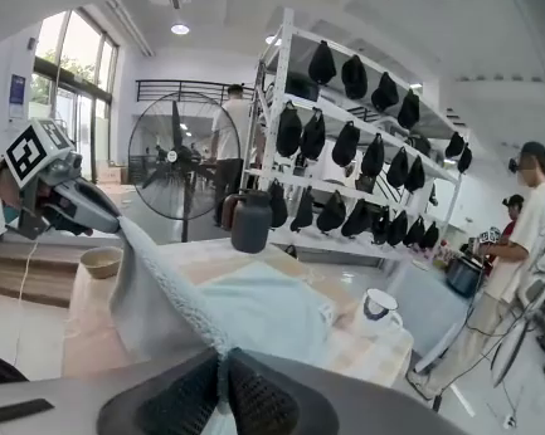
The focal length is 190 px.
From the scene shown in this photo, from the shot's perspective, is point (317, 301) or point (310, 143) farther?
point (310, 143)

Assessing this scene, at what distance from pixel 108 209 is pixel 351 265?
249.2 centimetres

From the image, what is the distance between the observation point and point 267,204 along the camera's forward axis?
0.671 metres

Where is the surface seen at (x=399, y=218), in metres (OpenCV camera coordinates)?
(0.994, -0.026, 1.433)

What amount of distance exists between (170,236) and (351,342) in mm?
1986

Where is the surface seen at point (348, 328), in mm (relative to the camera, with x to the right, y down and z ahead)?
(189, 249, 398)

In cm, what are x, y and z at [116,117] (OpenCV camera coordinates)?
(-423.3, -317.7, 416.4)

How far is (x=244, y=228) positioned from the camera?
653mm

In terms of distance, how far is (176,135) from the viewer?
1.038 m

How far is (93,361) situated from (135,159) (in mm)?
1267

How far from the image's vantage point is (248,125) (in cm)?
153.7

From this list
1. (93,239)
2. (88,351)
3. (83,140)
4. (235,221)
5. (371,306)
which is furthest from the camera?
(83,140)

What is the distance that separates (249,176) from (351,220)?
86.4cm

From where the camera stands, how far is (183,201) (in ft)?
3.855

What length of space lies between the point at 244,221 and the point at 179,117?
0.853 meters

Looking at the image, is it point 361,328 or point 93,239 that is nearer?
point 361,328

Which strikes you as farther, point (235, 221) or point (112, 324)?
point (235, 221)

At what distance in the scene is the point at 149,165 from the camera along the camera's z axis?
3.528 feet

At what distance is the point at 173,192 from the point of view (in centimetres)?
114.7

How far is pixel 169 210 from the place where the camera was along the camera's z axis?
116.2 cm

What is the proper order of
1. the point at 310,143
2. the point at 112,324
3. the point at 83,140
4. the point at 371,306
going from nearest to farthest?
the point at 112,324
the point at 371,306
the point at 310,143
the point at 83,140

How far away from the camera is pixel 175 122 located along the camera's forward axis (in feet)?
3.335

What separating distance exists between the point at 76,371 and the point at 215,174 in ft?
3.677
